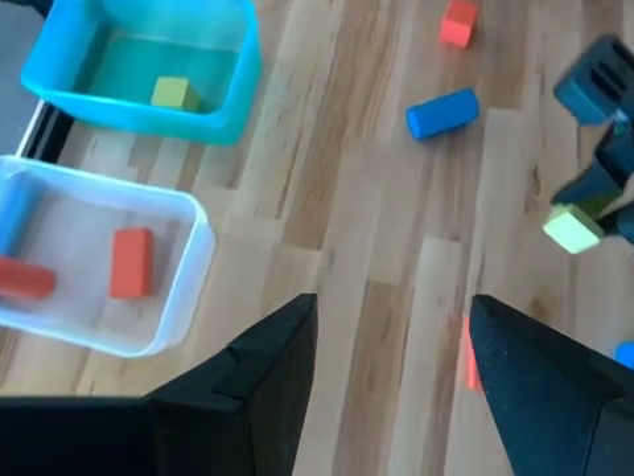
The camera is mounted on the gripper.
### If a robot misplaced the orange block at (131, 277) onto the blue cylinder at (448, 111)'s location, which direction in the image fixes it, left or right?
Left

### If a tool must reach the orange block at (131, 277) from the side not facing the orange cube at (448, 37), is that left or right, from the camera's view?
Left

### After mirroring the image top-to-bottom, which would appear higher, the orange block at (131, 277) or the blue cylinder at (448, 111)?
The orange block

